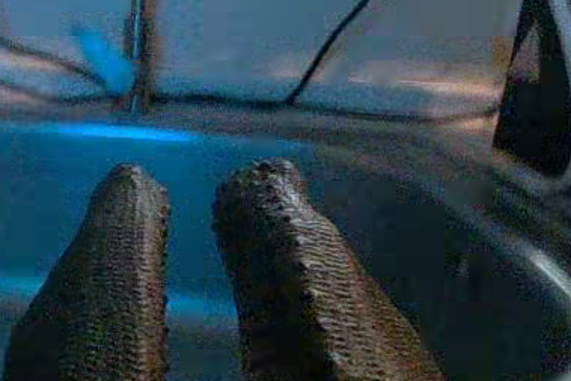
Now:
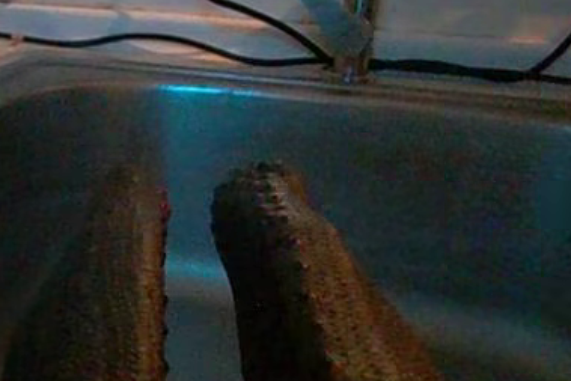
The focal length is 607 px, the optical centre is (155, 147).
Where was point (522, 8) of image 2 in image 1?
[271, 47]
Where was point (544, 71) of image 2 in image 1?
[296, 100]
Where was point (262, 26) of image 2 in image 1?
[62, 67]
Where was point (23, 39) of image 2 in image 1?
out of view
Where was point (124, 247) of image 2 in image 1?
on the gripper
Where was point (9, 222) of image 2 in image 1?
out of view
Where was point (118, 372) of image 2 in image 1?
on the gripper
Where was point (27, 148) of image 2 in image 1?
out of view
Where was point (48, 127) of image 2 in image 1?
out of view
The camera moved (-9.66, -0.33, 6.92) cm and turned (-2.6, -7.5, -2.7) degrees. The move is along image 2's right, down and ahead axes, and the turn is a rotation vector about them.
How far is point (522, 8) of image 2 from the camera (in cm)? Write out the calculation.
In image 1: (271, 47)
Lens distortion: small
Corrected for the turn = (271, 47) rotated by (2.6, 7.5, 2.7) degrees = (363, 22)
Parallax in x = 363 - 522 = -159 px
Pixels from centre = 363 - 155 = 208 px
Depth = (focal length · move right - pixels from centre · move ahead) / parallax = (607 · (-9.66) - 208 · 6.92) / (-159) = (-5863.62 - 1439.36) / (-159) = -7302.98 / (-159) = 45.9 cm
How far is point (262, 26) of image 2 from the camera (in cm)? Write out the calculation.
In image 1: (62, 67)
Lens distortion: small
Corrected for the turn = (62, 67) rotated by (2.6, 7.5, 2.7) degrees = (146, 37)
Parallax in x = 146 - 262 = -116 px
Pixels from centre = 146 - 155 = -9 px
Depth = (focal length · move right - pixels from centre · move ahead) / parallax = (607 · (-9.66) - (-9) · 6.92) / (-116) = (-5863.62 - (-62.28)) / (-116) = -5801.34 / (-116) = 50.0 cm
